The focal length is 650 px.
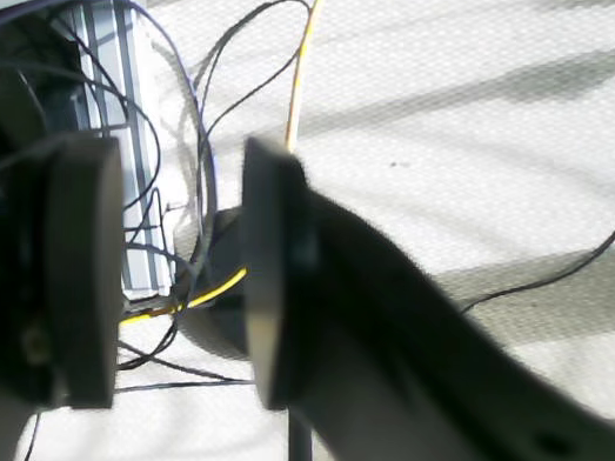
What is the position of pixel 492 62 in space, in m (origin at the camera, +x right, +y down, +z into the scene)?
(0.129, -0.122, 0.501)

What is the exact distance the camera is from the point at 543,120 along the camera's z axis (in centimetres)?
52.3

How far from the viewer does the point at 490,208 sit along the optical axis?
1.817 feet

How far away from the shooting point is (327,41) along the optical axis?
0.48m

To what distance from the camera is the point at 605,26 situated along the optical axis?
49.4cm

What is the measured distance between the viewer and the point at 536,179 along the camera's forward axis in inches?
21.41

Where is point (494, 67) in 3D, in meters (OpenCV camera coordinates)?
(0.131, -0.119, 0.502)

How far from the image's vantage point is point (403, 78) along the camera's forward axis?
0.50m

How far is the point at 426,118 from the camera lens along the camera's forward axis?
51.6cm

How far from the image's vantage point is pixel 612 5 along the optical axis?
48.7cm

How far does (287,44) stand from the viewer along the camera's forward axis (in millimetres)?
484
